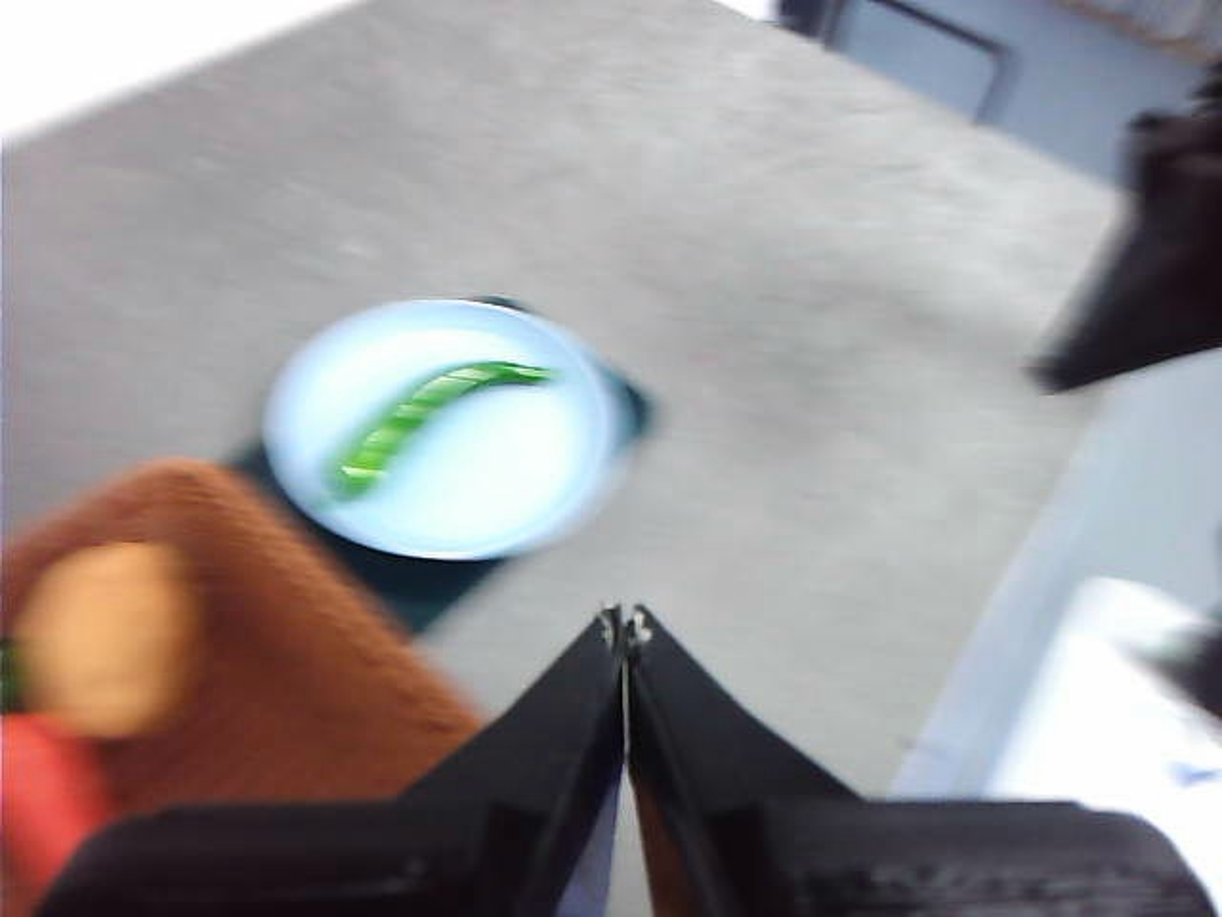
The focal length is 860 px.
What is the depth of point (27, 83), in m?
0.653
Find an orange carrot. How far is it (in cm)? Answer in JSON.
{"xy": [52, 793], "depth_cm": 35.7}
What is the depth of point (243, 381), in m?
0.559
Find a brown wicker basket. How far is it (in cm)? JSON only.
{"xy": [316, 705], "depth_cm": 42.8}
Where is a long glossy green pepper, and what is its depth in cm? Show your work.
Pixel: (363, 463)
Opposite edges: (333, 473), (514, 363)
Apparent span = √((514 - 333)² + (473 - 363)²) = 212 px
True span ≈ 13.7 cm
Distance from the camera = focal length · true span / apparent span = 860 · 13.7 / 212 = 55.6 cm
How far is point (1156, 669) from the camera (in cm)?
51.0
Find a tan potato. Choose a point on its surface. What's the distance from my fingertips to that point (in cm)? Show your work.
Where the fingertips would meet: at (624, 634), depth ≈ 13.3 cm
Tan potato: at (107, 625), depth ≈ 37.8 cm
Ahead = object depth - fingertip depth = 37.8 - 13.3 = 24.5 cm
Right of the fingertips ≈ -22.4 cm
Down from the fingertips ≈ 4.5 cm
Total distance = √(ahead² + right² + down²) = √(24.5² + (-22.4)² + 4.5²) = 33.5 cm
